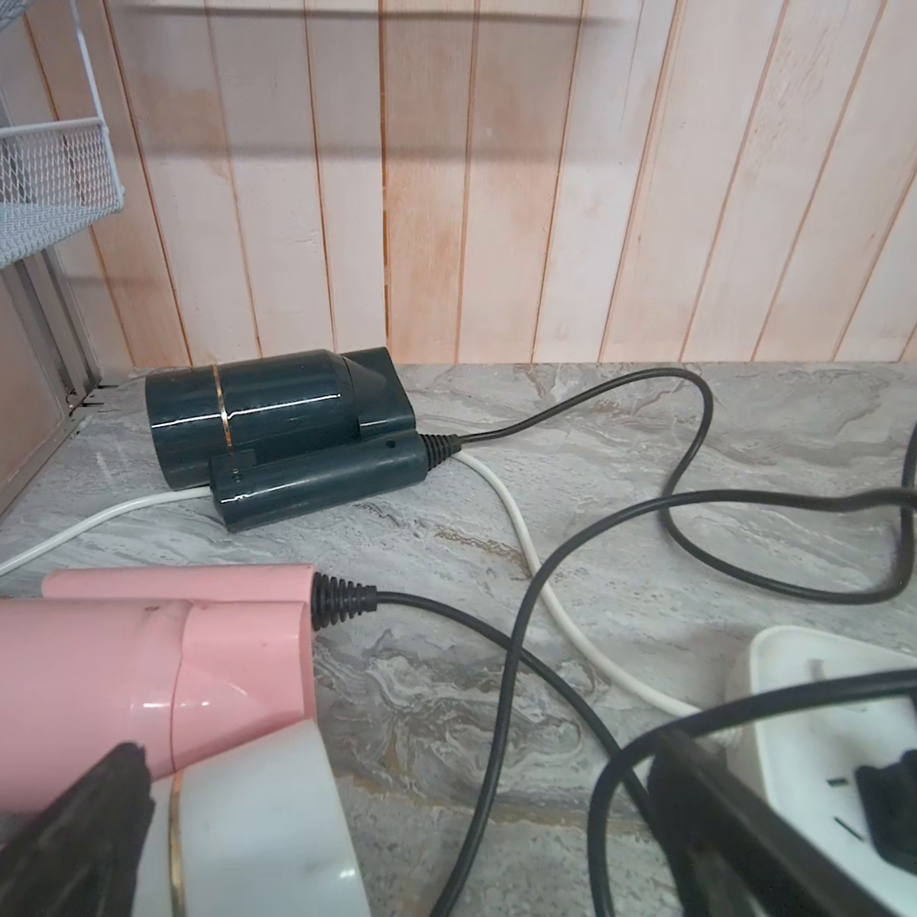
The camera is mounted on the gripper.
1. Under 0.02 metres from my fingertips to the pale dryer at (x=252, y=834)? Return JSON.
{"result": false}
